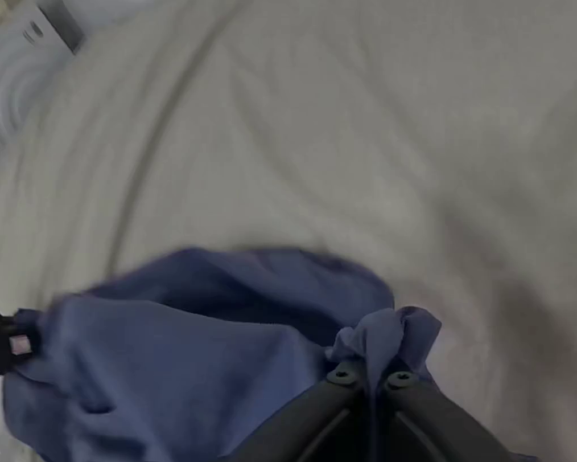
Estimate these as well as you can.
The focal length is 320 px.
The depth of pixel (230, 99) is 0.306 m.
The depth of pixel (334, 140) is 0.228 m.
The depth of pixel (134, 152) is 0.339 m.
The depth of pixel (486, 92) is 0.193 m.
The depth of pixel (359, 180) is 0.205 m.
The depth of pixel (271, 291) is 0.181 m.
